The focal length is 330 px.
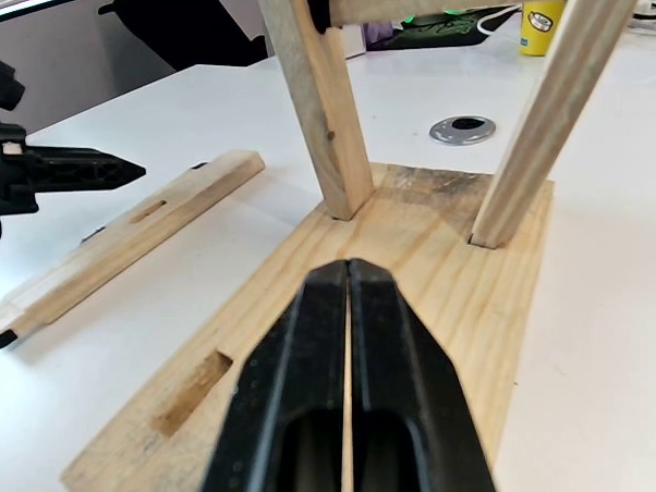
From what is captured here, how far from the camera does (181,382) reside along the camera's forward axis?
140 millimetres

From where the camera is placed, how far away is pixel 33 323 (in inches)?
8.65

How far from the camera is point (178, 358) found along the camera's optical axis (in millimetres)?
149

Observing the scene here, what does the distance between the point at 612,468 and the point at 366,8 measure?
20.2 centimetres

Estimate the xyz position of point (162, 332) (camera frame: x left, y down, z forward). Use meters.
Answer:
(0.101, 0.053, 0.204)

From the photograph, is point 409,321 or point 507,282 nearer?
point 409,321

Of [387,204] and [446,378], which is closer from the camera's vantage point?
[446,378]

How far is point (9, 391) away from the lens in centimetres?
19.4

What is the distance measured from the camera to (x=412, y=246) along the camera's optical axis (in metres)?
0.177

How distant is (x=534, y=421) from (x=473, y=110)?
12.25 inches

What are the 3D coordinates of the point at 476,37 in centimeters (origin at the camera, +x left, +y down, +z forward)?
(-24.3, -34.0, 54.7)

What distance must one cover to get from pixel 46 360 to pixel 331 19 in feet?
0.834

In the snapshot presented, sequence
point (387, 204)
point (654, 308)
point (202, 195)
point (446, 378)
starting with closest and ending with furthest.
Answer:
point (446, 378), point (654, 308), point (387, 204), point (202, 195)

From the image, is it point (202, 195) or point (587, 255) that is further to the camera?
point (202, 195)

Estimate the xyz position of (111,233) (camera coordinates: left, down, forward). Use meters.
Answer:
(0.172, -0.010, 0.270)

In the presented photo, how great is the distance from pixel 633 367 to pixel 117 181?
0.384m

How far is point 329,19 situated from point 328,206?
94 mm

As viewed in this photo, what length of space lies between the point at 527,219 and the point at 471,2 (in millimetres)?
104

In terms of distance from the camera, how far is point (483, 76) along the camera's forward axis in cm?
41.1

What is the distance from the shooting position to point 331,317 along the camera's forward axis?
0.224ft

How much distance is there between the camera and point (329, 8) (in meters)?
0.155

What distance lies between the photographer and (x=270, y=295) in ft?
0.547

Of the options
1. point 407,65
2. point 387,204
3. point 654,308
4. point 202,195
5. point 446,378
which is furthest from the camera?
point 407,65
